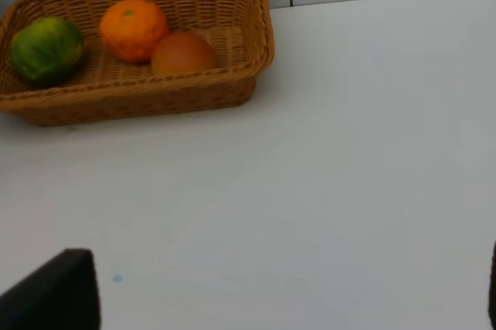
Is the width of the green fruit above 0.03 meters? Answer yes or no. yes
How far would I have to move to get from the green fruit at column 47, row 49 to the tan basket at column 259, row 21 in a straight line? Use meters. 0.218
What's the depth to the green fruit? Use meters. 0.532
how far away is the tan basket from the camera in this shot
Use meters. 0.549
